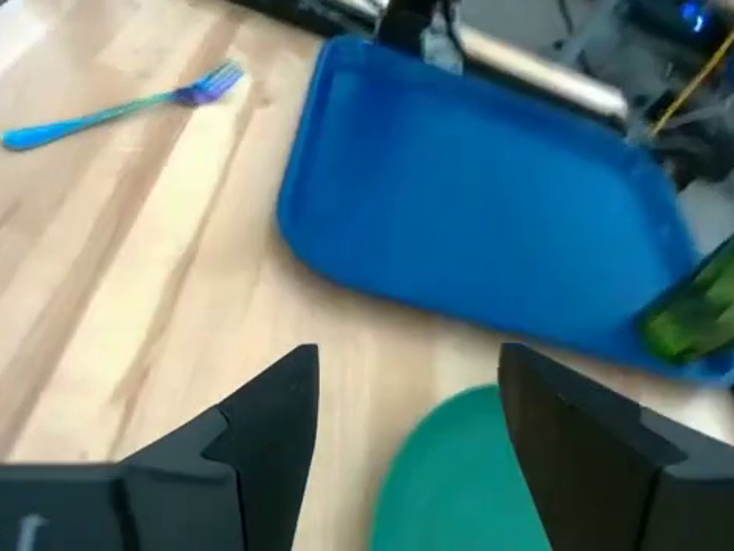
What's the length of the vector from the surface at (51, 72) to the surface at (384, 329)? Roughly is fine. Write numbers in words. Thirty-three centimetres
Distance of the surface at (118, 291) from the lens? Roughly is fine. Write numbers in words. Thirty centimetres
I want to know how far the surface at (118, 291) is from the surface at (646, 49). Roughly is fine. Write numbers in words. Three hundred thirty-seven centimetres
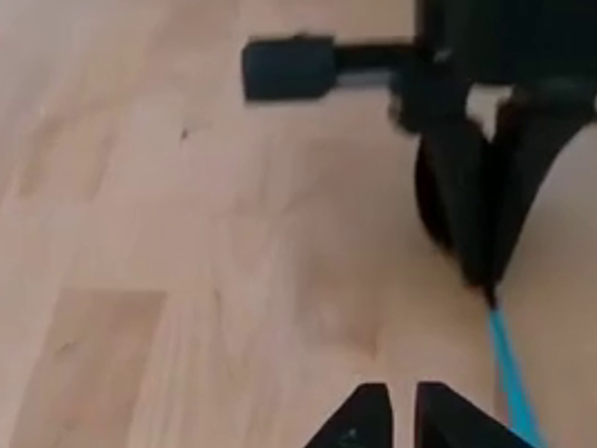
What's the length of the vector from the surface at (108, 114) to the surface at (437, 342)? Roughly is fine. Write numbers in words. Twenty-one centimetres
Distance of the surface at (437, 342) from the lens? Roughly is fine. Write numbers in words. Twenty-eight centimetres
I want to know how far the surface at (201, 306) is from the surface at (408, 277). Roughly is fine. Write numbers in words. Nine centimetres
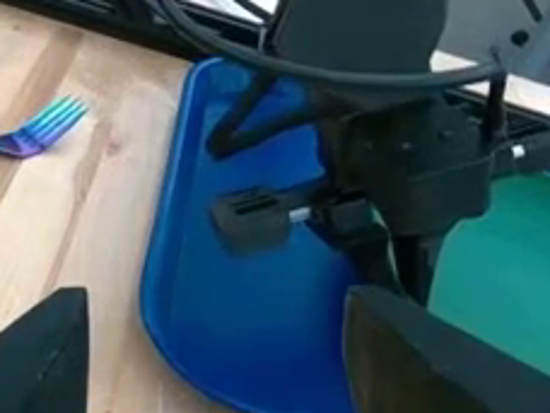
What's the length of the vector from the surface at (476, 78) to the surface at (88, 259)? Roughly is fine. Write numbers in words. Twenty-two centimetres
Distance of the surface at (515, 68) from the lens? Roughly is fine. Write numbers in words. Two hundred ninety-seven centimetres
I want to know how far the surface at (136, 208) is from the surface at (206, 66). Roughly is fine. Write numbers in words. Sixteen centimetres
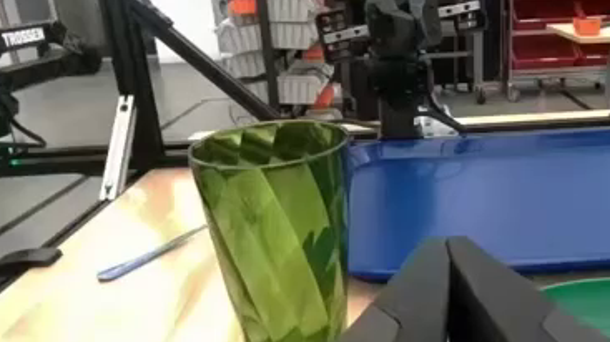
What's the length of the vector from the surface at (34, 75) to the surface at (411, 218)? Roughly is fine. Write numbers in words. Fifty-seven centimetres
Distance of the surface at (509, 299) from the lens? Roughly is fine. Write numbers in words. Seven centimetres
I want to know how far the surface at (85, 234) is from the surface at (509, 299). Roughly is fine. Write numbers in words. Fifty-eight centimetres
